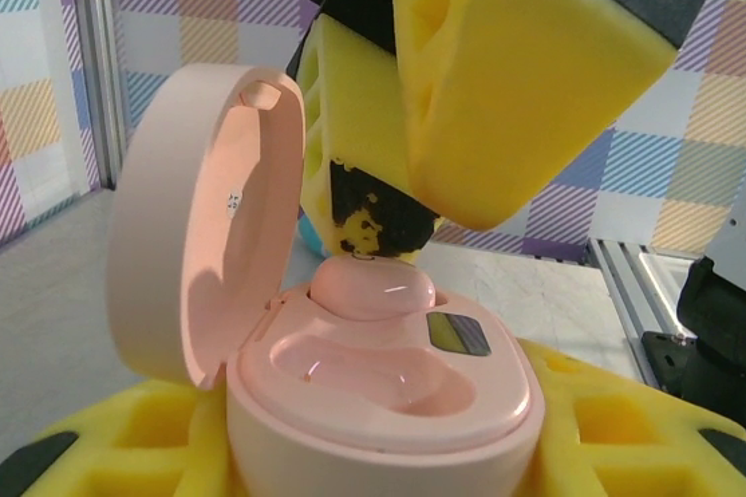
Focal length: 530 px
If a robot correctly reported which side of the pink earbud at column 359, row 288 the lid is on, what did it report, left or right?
Left.
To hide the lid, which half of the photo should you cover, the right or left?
Left.
